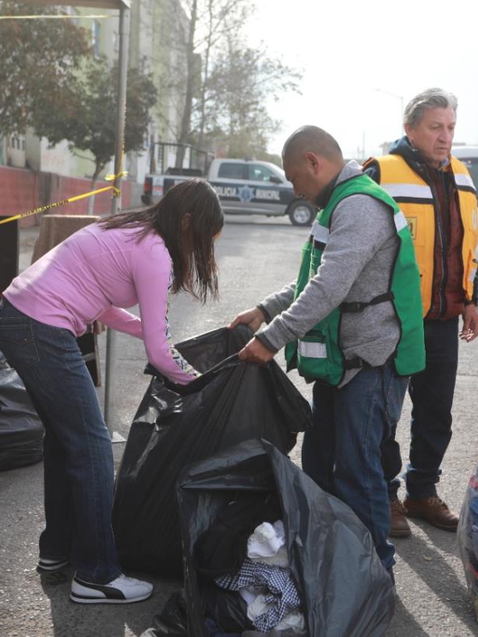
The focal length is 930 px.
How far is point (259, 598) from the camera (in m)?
2.71
